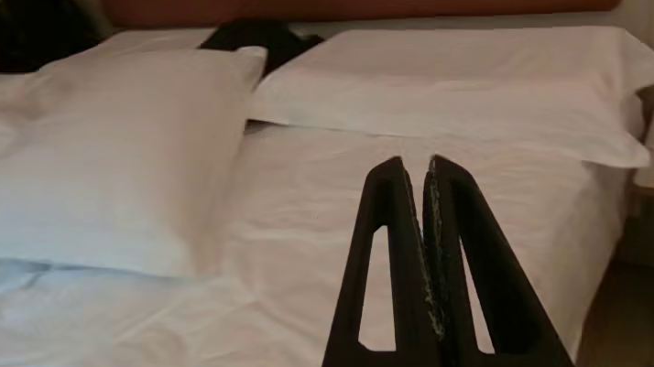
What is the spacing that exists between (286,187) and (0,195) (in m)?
0.43

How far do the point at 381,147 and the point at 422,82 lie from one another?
156 mm

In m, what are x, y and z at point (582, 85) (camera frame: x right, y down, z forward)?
(0.465, -0.178, 1.040)

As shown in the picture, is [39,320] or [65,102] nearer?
[39,320]

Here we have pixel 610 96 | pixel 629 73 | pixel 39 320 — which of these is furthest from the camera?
pixel 629 73

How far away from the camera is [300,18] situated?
1741 millimetres

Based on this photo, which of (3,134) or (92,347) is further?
(3,134)

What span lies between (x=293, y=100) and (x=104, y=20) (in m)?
1.28

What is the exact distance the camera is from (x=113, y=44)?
2060mm

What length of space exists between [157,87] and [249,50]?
1.223 feet

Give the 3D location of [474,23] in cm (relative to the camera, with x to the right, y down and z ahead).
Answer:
(37.7, -40.7, 148.5)

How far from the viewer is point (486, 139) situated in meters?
1.07

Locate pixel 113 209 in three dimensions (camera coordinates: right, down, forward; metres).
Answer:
(-0.304, 0.038, 0.878)

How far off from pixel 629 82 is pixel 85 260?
1.08 metres

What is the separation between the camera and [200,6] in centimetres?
192.9

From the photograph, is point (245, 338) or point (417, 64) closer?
point (245, 338)

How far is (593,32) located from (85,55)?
1.52 metres

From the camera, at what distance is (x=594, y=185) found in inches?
39.09

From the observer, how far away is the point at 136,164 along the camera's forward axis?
936 millimetres

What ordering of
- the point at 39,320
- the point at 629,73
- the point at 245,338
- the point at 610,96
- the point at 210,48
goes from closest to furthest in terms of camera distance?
the point at 245,338
the point at 39,320
the point at 610,96
the point at 629,73
the point at 210,48

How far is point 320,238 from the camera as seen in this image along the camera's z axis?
887 millimetres

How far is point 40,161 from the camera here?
3.114 feet

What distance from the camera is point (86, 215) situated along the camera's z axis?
0.88 m
